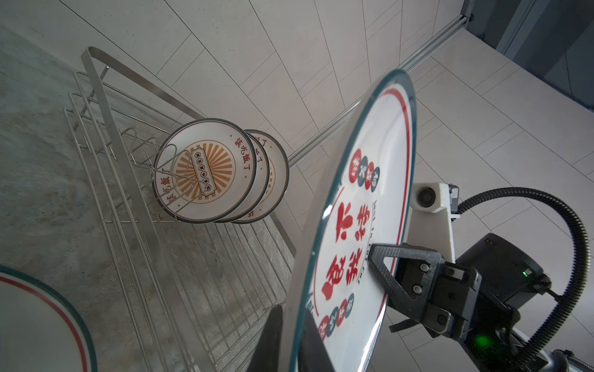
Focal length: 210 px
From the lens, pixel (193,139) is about 14.9 inches away.
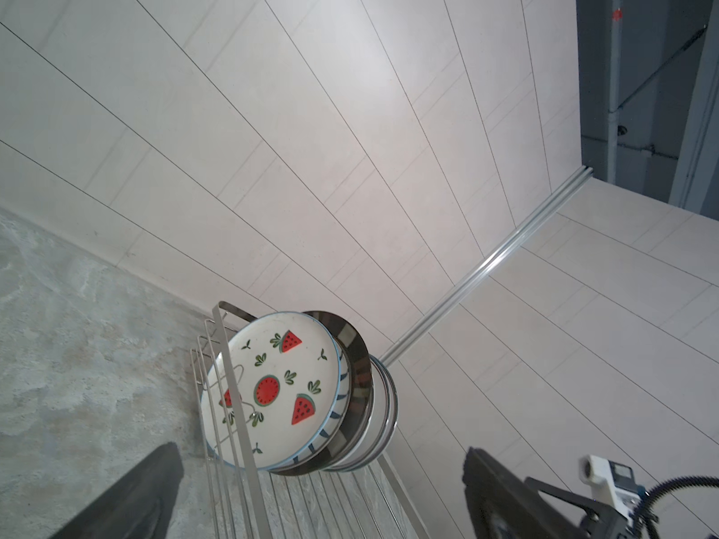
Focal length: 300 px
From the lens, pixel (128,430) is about 11.5 inches away.
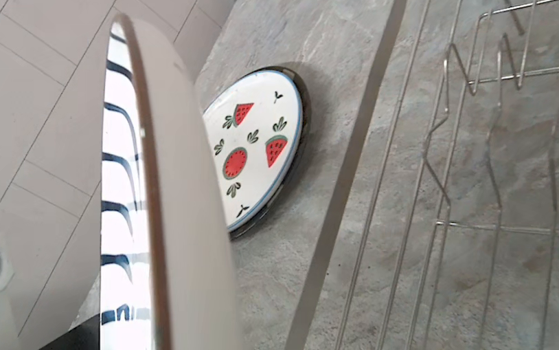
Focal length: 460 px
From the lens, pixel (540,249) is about 12.7 inches away.
